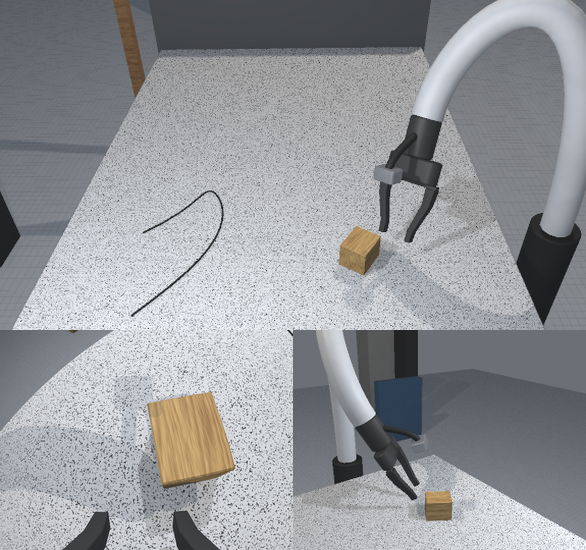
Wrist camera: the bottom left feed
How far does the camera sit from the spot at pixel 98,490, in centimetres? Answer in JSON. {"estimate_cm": 16}
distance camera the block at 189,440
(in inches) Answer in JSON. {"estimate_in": 5}
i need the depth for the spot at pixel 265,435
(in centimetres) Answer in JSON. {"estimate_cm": 16}
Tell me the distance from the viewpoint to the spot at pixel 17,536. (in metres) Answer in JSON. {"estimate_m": 0.16}
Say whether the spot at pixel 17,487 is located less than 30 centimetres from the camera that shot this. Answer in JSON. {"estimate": true}
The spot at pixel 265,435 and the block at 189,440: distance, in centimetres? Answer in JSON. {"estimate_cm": 10}
